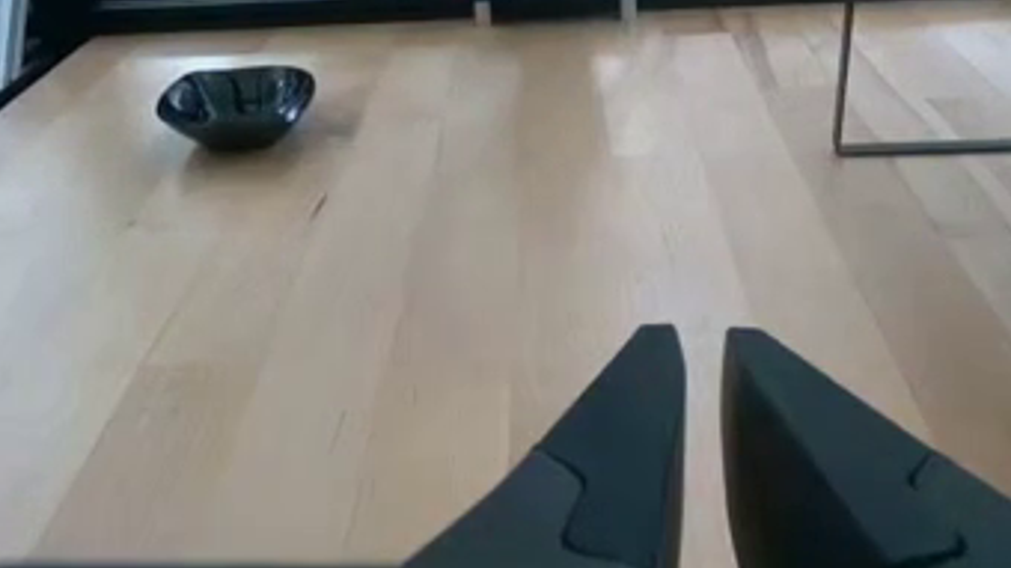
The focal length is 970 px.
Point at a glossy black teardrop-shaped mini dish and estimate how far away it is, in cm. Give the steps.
Position in the image: (233, 108)
Opposite edges: (159, 108), (304, 108)
Span in the image = 304 - 159 = 145 px
Physical span ~ 8.3 cm
Depth = focal length * physical span / span in the image = 970 * 8.3 / 145 = 55.5 cm
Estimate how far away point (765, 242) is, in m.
0.450
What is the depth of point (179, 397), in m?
0.365
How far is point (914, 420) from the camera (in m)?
0.342
